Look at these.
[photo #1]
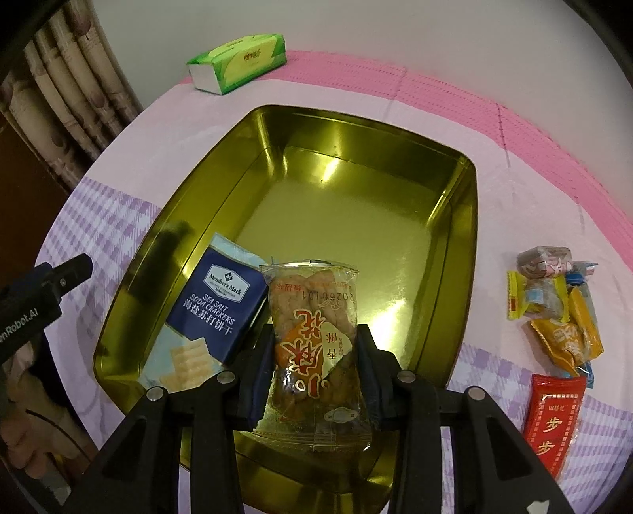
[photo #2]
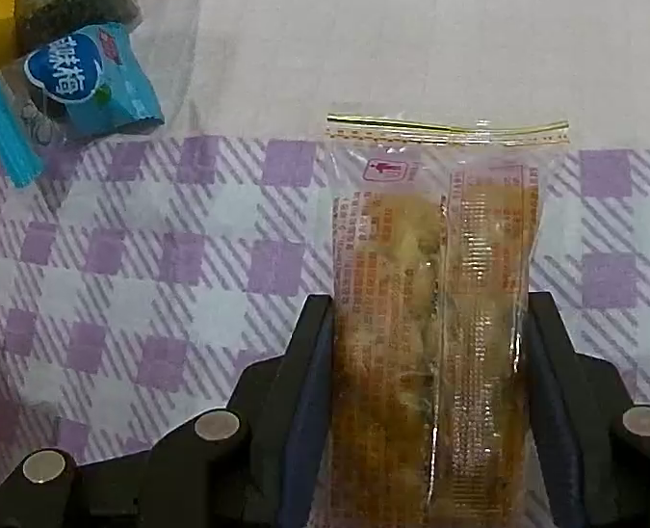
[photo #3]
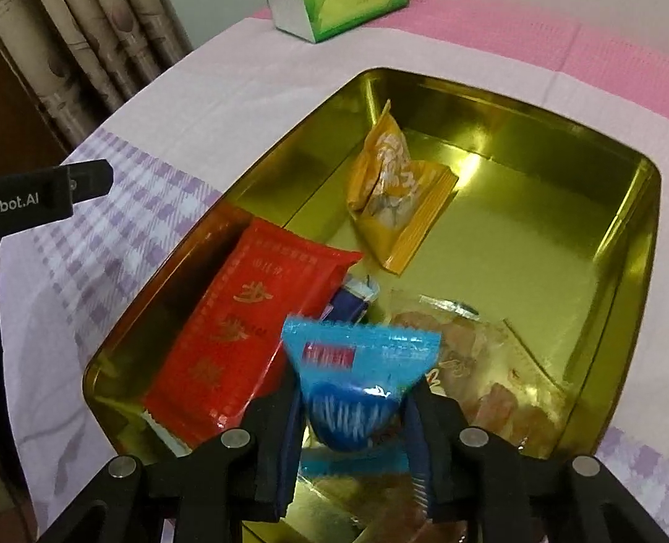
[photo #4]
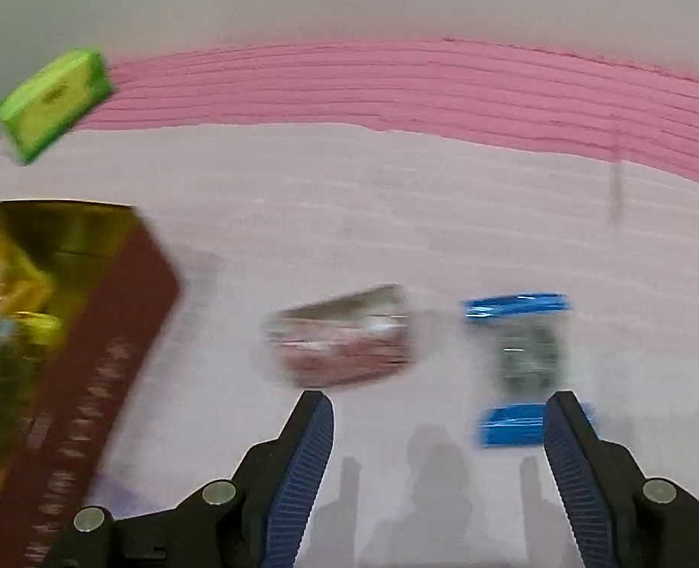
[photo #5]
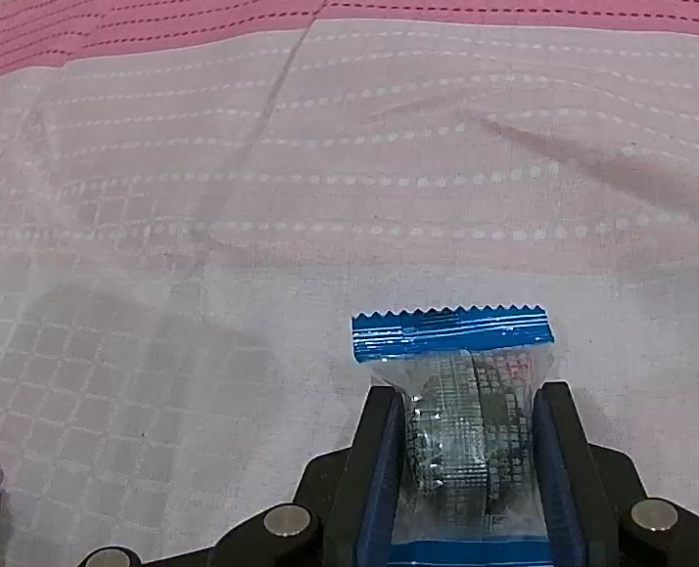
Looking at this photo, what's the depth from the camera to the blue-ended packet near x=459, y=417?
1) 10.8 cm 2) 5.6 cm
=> 1
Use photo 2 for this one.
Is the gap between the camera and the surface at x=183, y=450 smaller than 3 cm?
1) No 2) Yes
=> 1
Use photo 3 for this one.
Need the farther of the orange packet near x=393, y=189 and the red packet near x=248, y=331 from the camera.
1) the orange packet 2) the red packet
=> 1
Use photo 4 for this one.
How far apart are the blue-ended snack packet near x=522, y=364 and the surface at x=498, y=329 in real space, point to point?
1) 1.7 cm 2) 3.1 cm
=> 1
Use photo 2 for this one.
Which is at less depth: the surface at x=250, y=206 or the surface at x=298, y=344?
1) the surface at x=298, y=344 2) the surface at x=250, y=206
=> 1
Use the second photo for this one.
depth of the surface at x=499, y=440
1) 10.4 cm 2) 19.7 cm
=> 1
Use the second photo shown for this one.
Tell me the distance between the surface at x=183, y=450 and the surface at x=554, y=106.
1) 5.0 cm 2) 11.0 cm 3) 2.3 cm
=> 2
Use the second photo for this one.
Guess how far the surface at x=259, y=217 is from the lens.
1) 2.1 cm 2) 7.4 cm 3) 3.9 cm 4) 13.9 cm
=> 4
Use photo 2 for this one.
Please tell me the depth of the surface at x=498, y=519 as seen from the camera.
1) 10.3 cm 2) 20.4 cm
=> 1
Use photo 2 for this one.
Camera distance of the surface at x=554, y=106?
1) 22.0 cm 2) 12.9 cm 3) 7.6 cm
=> 2
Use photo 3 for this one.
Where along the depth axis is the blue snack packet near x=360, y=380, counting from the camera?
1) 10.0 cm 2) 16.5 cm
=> 1
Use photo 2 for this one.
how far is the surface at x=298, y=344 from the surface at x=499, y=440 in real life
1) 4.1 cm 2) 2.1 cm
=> 1
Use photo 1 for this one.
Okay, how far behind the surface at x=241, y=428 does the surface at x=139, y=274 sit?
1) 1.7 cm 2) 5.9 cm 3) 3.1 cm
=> 2
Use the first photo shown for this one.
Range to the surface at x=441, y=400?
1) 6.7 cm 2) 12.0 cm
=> 1
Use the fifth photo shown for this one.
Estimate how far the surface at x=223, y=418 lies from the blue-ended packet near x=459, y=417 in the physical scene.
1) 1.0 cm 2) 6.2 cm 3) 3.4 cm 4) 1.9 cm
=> 2
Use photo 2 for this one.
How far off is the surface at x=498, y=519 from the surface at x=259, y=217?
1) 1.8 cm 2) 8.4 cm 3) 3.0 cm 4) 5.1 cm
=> 2
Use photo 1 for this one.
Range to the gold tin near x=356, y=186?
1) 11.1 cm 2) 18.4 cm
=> 2
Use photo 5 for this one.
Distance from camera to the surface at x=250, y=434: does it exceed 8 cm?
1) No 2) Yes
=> 2
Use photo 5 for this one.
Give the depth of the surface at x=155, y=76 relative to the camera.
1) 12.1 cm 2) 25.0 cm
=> 2
